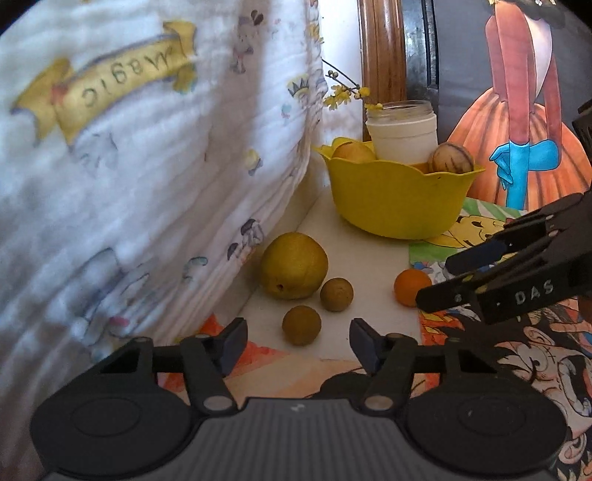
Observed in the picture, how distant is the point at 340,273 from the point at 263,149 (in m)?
0.135

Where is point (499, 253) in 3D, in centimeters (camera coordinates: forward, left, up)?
(16.4, -15.0, 0.2)

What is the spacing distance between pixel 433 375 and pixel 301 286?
0.113 meters

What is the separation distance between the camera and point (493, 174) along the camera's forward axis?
0.564 m

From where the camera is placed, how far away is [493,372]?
6.2cm

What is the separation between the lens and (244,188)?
0.162m

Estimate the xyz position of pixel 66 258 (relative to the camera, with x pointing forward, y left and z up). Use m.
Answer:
(0.046, 0.053, -0.001)

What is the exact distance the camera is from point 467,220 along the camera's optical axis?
360 mm

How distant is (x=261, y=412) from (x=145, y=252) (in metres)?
0.056

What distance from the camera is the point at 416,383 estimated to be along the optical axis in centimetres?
14.6

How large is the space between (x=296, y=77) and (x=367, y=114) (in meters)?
0.113

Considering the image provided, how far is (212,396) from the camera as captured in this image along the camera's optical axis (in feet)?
0.199

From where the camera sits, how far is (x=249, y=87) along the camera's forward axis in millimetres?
150

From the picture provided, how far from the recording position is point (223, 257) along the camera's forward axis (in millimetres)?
146

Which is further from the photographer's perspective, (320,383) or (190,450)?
(320,383)

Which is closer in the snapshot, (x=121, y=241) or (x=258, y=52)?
(x=121, y=241)

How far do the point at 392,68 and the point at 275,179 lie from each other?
13.40 inches

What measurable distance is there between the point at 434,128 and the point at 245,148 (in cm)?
21.6

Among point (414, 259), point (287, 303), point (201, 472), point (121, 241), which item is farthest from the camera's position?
point (414, 259)

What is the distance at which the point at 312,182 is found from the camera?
37.3 cm

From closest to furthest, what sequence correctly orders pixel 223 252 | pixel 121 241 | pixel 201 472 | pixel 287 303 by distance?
pixel 201 472 < pixel 121 241 < pixel 223 252 < pixel 287 303

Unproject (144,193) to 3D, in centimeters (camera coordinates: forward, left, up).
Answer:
(6.9, 4.5, 1.8)

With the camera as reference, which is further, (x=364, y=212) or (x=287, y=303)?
(x=364, y=212)
